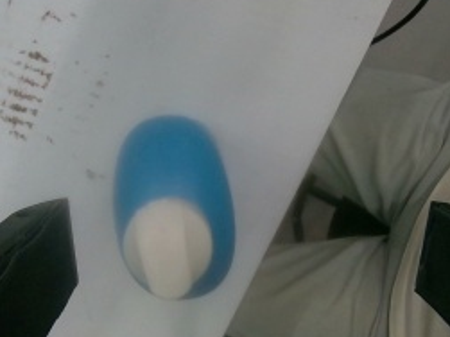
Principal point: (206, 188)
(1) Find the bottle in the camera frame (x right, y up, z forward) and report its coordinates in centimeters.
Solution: -1.2, -0.7, 14.3
